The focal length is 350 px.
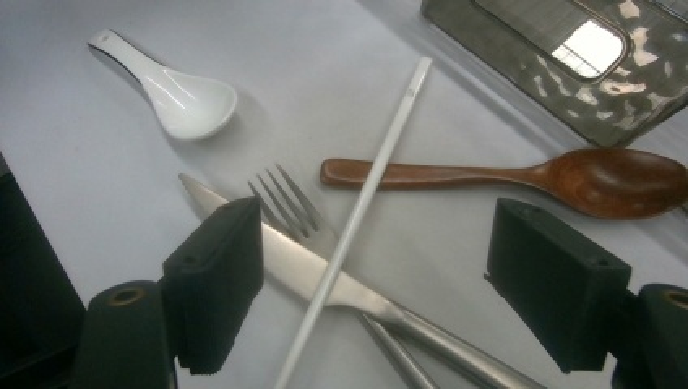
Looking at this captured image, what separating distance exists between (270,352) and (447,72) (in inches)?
7.41

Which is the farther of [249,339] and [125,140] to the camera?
[125,140]

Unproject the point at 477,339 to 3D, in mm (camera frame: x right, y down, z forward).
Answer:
(62, 67, 163)

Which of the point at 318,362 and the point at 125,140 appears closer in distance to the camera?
the point at 318,362

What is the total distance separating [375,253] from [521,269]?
98mm

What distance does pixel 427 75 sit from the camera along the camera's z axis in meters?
0.219

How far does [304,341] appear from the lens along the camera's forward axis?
0.536ft

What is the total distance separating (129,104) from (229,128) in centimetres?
6.7

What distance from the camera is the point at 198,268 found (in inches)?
2.59

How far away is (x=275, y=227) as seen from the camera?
0.185 meters

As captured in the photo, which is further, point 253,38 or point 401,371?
point 253,38

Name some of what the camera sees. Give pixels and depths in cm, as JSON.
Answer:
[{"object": "fork", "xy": [289, 208], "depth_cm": 18.9}, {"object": "steel knife", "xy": [304, 271], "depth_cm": 16.6}]

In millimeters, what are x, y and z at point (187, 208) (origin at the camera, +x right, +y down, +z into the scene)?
(-84, 7, 190)

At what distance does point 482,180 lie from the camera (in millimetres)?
183

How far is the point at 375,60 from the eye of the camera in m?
0.224

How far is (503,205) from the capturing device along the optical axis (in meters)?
0.093

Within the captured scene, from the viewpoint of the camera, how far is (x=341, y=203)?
189 millimetres

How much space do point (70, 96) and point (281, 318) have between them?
0.633 feet
